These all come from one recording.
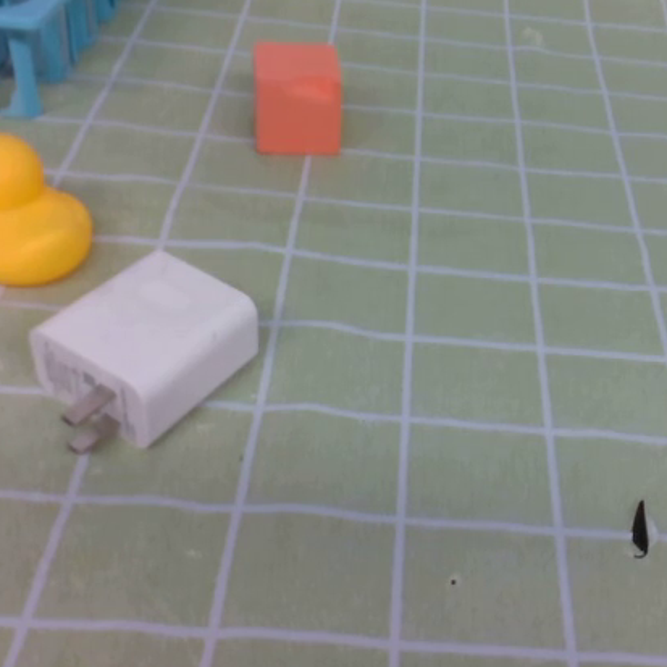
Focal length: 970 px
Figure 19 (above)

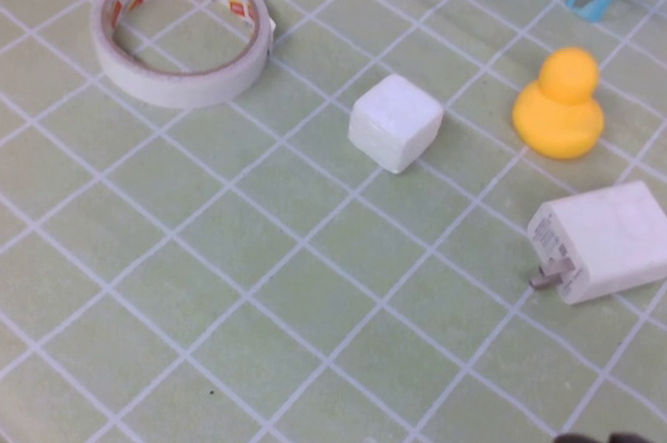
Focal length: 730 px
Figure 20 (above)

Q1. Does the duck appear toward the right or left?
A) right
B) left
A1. A

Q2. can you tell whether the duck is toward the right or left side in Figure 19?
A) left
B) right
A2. A

